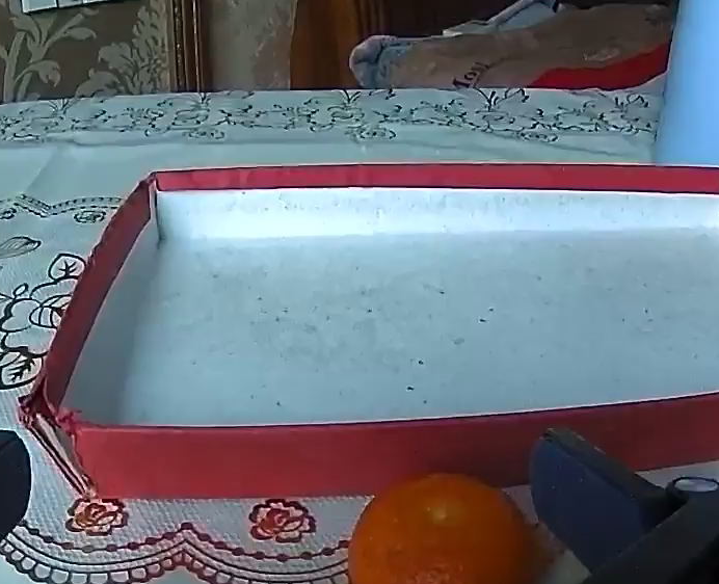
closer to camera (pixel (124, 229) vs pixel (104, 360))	pixel (104, 360)
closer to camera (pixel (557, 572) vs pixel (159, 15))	pixel (557, 572)
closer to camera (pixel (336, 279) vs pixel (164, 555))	pixel (164, 555)
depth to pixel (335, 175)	37.0 cm
